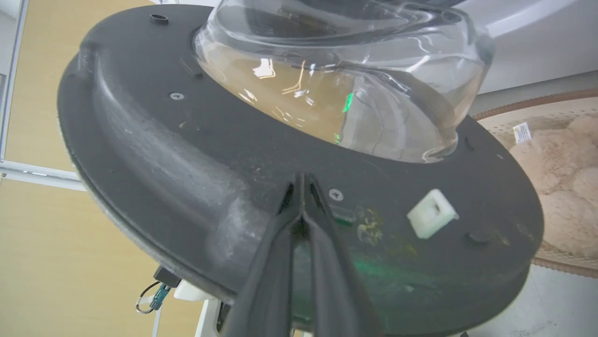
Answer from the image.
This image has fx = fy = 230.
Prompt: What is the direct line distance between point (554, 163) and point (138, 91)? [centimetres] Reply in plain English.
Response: Roughly 51.2 cm in a straight line.

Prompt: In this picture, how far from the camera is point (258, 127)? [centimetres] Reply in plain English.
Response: Roughly 15.8 cm from the viewpoint.

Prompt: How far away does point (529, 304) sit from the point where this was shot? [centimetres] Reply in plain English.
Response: Somewhere near 39.8 cm.

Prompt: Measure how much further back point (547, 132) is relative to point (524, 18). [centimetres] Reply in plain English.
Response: Point (547, 132) is 4.5 cm farther back.

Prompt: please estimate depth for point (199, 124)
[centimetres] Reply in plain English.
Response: 14.2 cm, roughly.

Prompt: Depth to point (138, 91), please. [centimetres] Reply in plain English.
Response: I'd say 14.0 cm.

